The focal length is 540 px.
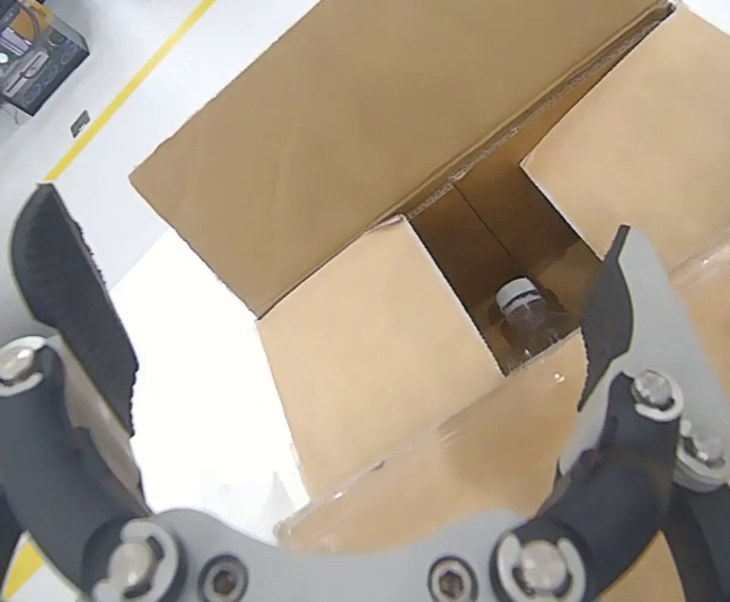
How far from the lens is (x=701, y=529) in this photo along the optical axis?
3.32 inches

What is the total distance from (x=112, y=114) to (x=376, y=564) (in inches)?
98.56

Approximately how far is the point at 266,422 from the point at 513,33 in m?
0.389

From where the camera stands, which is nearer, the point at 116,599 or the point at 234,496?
the point at 116,599

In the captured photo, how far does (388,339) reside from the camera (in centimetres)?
29.4

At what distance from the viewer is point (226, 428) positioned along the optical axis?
1.769ft

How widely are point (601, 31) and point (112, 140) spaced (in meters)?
2.226

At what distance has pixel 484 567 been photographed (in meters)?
0.067

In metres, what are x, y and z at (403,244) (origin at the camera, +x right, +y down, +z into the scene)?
(0.022, -0.032, 0.307)

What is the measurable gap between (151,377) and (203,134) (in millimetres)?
388

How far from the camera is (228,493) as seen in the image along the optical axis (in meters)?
0.516

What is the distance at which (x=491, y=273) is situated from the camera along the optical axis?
0.396 meters

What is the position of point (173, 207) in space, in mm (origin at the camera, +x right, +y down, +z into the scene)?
(-117, -56, 319)

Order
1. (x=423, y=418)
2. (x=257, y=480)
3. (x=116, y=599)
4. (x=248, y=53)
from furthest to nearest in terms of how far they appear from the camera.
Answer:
(x=248, y=53) → (x=257, y=480) → (x=423, y=418) → (x=116, y=599)

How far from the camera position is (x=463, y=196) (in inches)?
13.23

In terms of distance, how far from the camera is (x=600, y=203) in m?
0.286

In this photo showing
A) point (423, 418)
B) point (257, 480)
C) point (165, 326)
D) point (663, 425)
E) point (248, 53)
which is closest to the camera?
point (663, 425)

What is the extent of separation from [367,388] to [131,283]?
19.69 inches

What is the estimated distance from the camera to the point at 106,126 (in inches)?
85.24

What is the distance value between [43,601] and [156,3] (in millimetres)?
2338

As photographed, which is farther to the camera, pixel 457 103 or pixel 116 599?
pixel 457 103

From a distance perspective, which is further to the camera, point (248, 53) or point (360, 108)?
point (248, 53)

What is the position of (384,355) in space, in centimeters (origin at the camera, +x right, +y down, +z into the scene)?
(1.0, 2.8, 29.3)
